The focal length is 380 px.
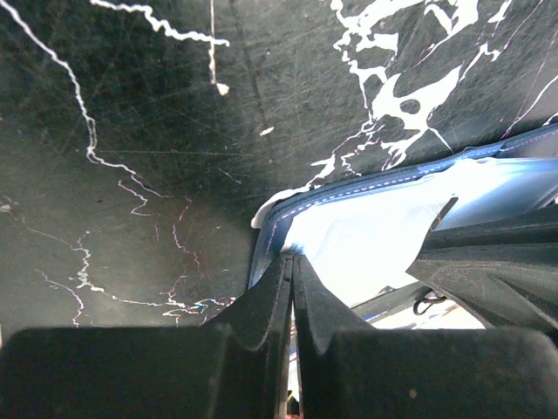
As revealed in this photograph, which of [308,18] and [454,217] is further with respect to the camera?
[454,217]

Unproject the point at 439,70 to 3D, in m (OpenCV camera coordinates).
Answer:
(0.041, -0.035, 0.094)

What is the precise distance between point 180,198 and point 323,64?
47 mm

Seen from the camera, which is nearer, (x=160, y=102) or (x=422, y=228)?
(x=160, y=102)

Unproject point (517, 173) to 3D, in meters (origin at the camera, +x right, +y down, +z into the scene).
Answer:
(0.102, -0.016, 0.156)

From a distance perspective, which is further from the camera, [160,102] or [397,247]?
[397,247]

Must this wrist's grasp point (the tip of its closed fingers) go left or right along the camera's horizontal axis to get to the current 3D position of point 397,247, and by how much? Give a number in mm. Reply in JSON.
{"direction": "right", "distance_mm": 48}

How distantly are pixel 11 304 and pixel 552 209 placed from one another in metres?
0.203

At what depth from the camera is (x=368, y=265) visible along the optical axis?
0.559ft

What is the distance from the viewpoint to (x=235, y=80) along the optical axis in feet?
0.233

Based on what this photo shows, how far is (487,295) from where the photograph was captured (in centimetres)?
16.4

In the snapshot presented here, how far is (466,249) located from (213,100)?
0.449ft

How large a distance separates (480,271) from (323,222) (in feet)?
0.260

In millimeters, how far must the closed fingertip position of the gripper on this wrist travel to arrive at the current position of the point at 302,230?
24

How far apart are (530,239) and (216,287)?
0.448 feet

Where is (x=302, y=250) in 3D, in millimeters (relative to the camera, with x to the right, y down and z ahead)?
(9, 15, 140)

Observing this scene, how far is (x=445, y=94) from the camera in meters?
0.104

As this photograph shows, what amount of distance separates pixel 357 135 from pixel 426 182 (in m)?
0.045

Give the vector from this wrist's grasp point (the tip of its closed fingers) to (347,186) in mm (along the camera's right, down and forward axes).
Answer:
(18, -27, -26)

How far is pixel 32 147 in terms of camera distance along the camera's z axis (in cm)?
6.6

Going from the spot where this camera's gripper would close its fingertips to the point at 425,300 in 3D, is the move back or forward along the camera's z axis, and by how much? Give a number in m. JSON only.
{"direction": "forward", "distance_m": 0.282}

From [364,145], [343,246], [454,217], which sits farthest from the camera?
[454,217]

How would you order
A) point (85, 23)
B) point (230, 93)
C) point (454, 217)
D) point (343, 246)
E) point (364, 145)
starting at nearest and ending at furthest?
point (85, 23) → point (230, 93) → point (364, 145) → point (343, 246) → point (454, 217)

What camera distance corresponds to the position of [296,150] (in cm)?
9.8

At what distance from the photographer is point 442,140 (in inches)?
5.02

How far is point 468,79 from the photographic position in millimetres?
103

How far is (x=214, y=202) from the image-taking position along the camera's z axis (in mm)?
102
